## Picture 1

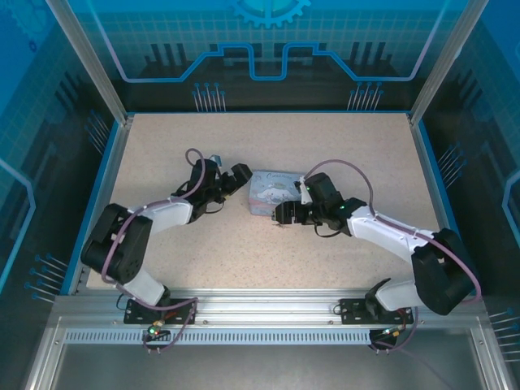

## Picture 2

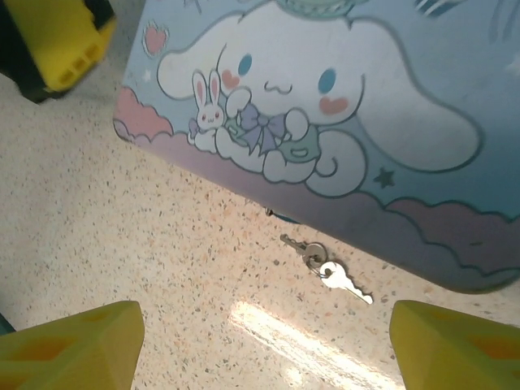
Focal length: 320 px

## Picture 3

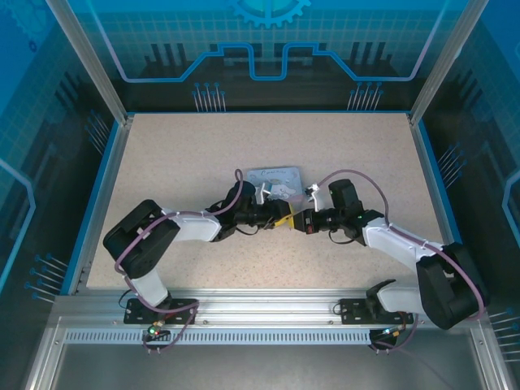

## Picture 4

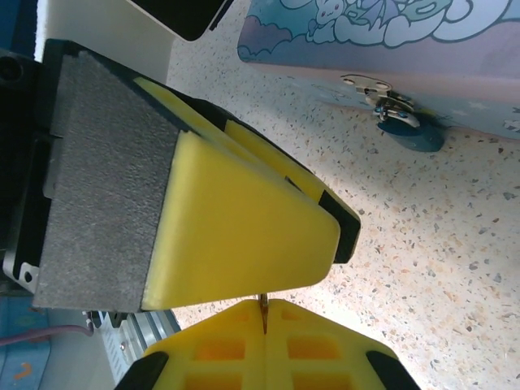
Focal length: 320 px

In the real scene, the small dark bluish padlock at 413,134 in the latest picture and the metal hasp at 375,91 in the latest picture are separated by 3cm, point to point.
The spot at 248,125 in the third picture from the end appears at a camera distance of 12cm.
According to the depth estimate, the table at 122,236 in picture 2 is 27cm from the camera.
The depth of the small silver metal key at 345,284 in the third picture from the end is 17cm.
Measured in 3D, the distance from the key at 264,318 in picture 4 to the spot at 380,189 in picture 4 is 13cm.
